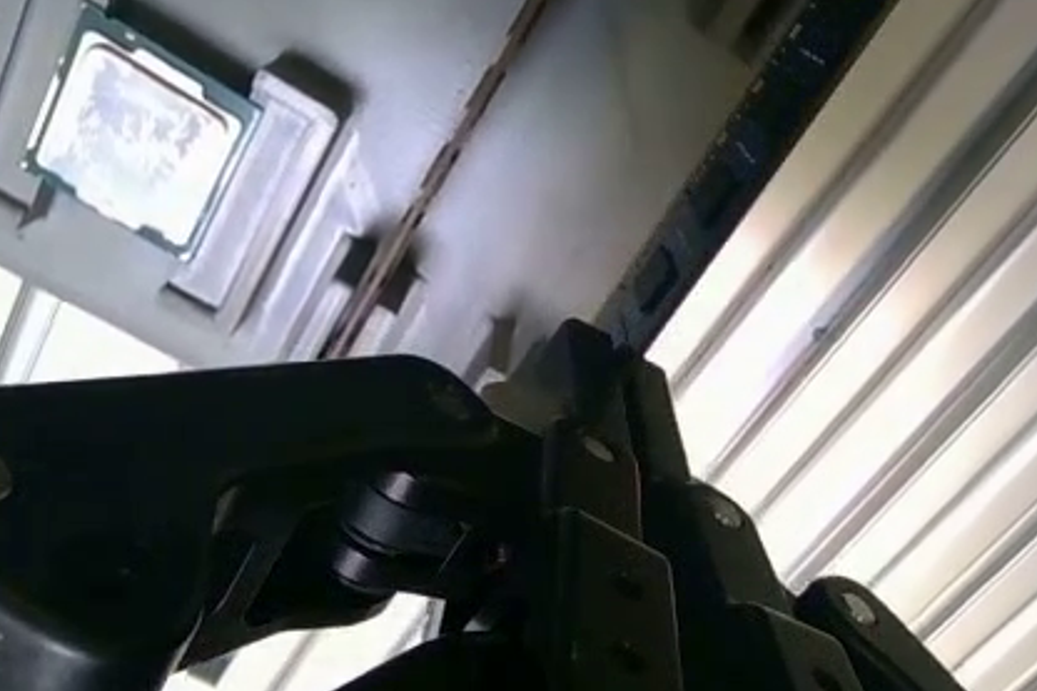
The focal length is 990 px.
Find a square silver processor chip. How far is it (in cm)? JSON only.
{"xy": [135, 135], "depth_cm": 19.1}
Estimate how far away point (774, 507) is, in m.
0.254
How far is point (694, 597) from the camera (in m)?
0.106
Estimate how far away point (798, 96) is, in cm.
14.6
